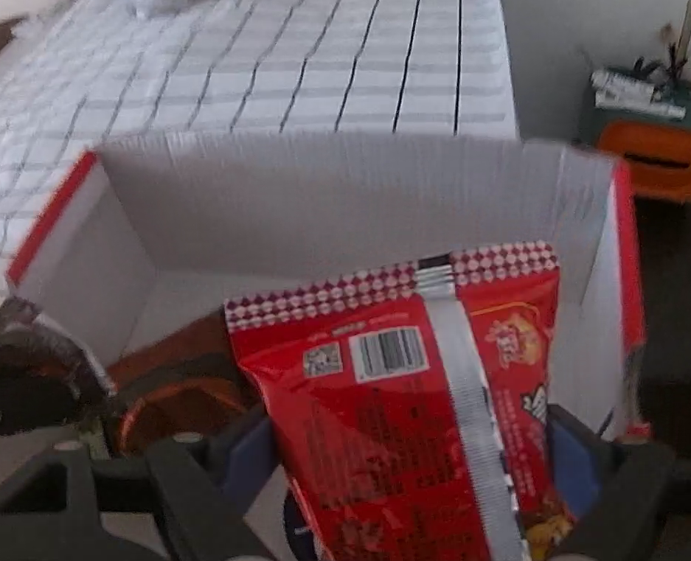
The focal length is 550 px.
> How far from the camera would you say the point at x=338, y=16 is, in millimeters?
~557 millimeters.
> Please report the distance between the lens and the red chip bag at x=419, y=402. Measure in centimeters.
~12.6 centimeters.
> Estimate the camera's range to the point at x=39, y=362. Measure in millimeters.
~174 millimeters.
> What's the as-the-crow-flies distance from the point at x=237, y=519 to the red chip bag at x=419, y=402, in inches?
~2.6 inches.
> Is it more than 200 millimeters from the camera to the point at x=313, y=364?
No.
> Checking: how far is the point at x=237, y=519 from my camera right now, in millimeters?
~68 millimeters.
